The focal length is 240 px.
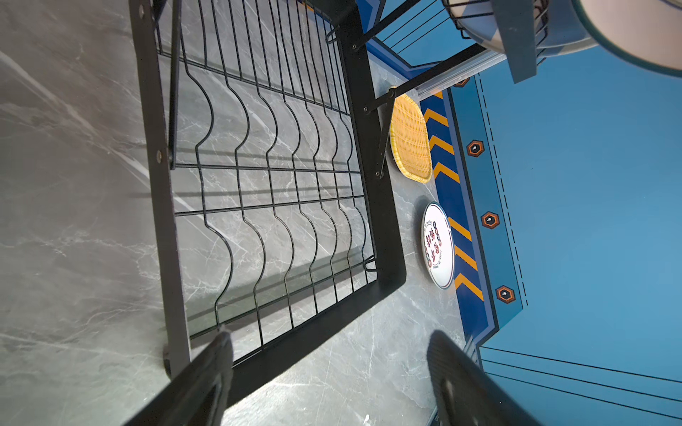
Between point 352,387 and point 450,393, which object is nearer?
point 450,393

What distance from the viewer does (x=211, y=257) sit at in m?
0.22

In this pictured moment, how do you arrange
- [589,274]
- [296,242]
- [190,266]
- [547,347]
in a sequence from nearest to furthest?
[190,266] < [296,242] < [589,274] < [547,347]

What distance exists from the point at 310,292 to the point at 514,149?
2.161 ft

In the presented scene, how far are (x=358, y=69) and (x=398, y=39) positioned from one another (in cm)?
26.4

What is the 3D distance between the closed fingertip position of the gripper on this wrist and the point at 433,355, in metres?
0.04

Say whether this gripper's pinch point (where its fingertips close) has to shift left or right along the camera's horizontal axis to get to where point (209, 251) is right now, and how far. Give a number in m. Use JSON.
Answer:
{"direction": "left", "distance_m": 0.115}

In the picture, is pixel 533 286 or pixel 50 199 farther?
pixel 533 286

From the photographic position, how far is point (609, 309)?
21.17 inches

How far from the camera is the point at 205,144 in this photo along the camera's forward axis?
0.23 metres

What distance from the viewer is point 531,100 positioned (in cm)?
60.5

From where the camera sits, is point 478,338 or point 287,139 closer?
point 287,139

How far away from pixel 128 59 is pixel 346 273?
319 millimetres

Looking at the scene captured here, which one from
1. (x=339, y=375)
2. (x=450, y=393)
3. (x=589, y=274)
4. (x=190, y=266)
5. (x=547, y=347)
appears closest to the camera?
(x=450, y=393)

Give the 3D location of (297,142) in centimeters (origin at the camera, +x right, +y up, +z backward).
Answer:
(-4.7, 8.2, -31.5)

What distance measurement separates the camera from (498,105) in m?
0.65

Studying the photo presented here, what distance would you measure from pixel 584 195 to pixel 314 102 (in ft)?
2.15

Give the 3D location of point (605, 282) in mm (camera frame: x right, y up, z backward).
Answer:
(617, -154, -539)

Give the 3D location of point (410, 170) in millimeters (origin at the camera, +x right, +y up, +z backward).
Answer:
(177, 85, -551)

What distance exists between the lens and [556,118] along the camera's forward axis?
0.58m

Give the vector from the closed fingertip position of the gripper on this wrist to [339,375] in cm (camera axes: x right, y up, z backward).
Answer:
(0.7, -15.5, -22.1)

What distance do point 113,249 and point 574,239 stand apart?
2.739 feet

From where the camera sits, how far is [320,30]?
0.39m

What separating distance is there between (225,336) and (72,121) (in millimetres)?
193

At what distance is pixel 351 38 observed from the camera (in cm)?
37.5

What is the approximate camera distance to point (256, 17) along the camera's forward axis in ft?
0.97

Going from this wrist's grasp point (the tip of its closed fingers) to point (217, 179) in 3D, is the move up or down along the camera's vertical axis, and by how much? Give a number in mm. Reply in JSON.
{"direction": "up", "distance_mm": 78}
